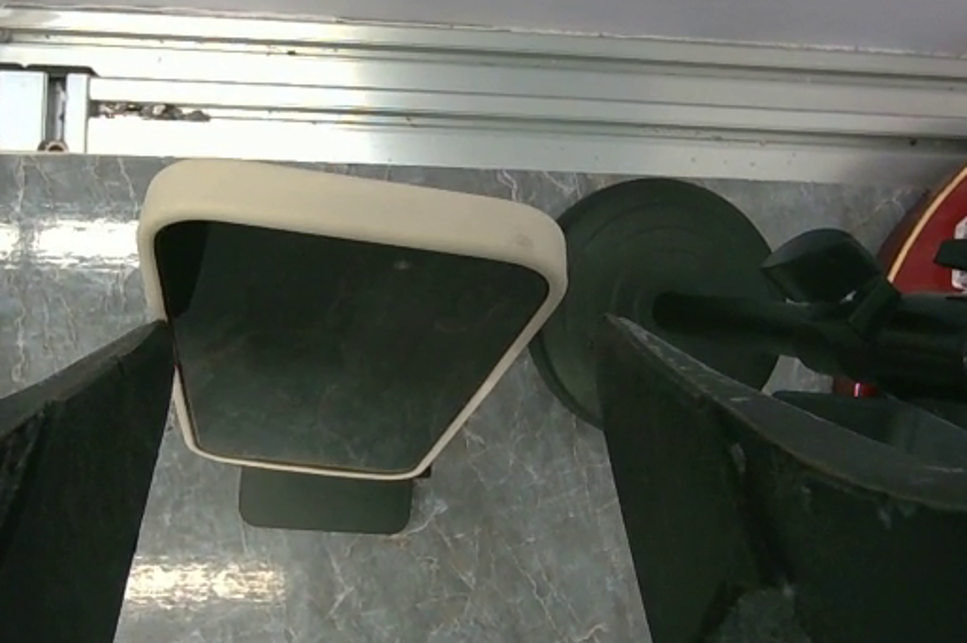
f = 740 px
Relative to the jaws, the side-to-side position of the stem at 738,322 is 0.115 m right.
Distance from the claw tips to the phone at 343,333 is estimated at 0.011 m.
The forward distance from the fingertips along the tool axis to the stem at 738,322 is 0.053 m.
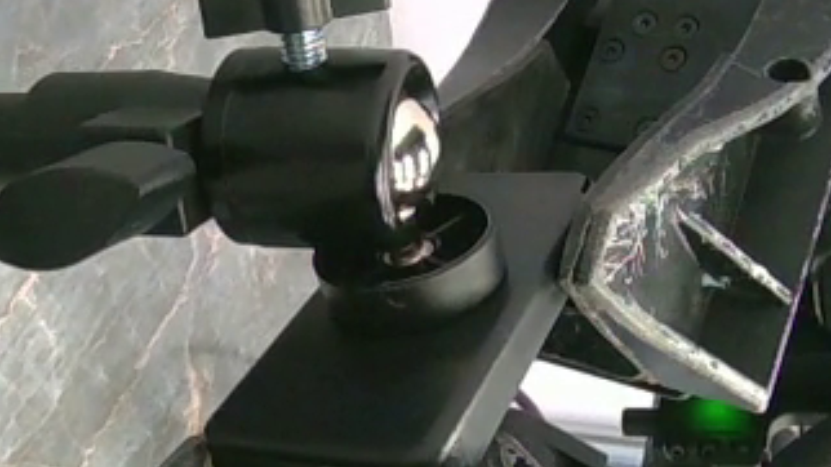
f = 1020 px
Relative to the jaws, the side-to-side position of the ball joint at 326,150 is 0.003 m left.
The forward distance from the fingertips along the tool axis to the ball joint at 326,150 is 0.017 m.
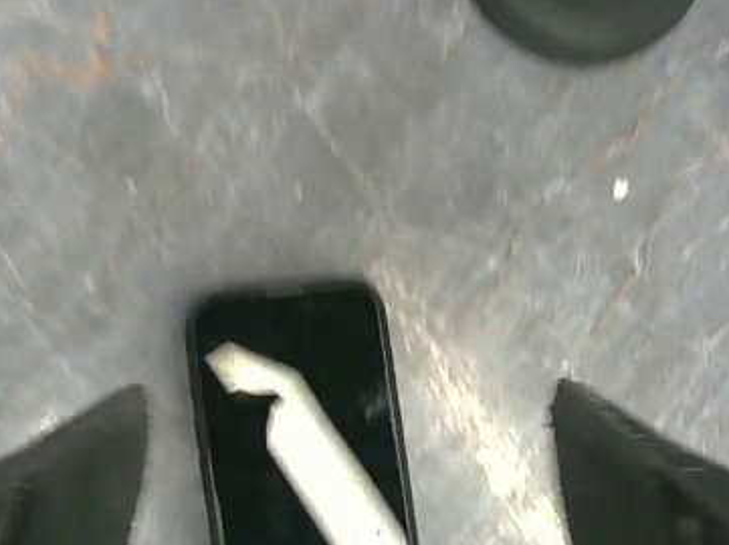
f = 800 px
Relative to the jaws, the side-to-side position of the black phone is 0.018 m left.
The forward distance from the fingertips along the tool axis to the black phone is 0.051 m.
